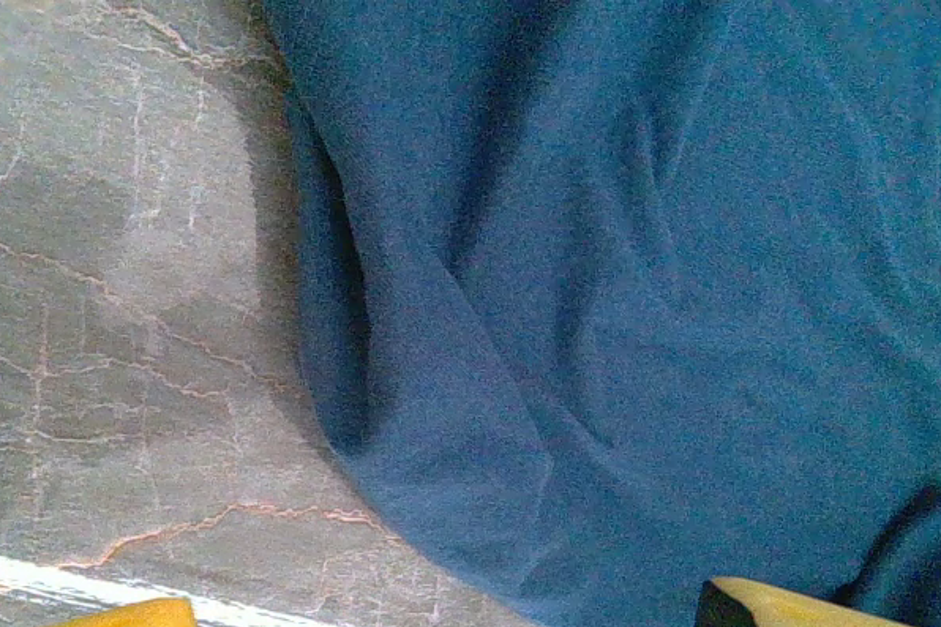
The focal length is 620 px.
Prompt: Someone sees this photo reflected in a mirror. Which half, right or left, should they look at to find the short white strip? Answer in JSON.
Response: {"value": "right"}

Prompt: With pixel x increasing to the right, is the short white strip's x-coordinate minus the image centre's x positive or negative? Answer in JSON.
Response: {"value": "negative"}

